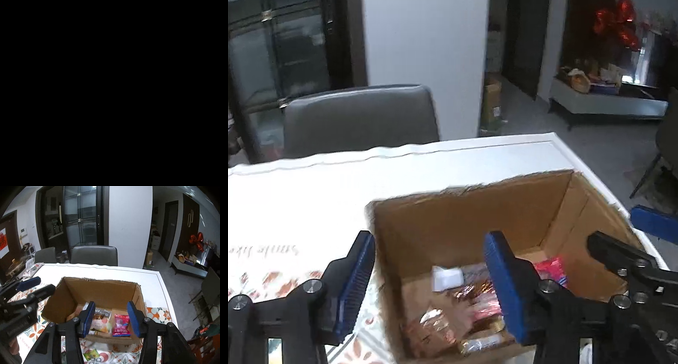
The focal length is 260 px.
[INFO] camera range to the white table at pixel (271, 218): 385 millimeters
[INFO] lens-to-pixel (364, 356) distance: 244 millimeters
[INFO] Euclidean distance the white table at pixel (271, 218) to pixel (281, 120): 1200 millimeters
[INFO] distance from pixel (638, 158) to pixel (577, 108): 767 millimeters
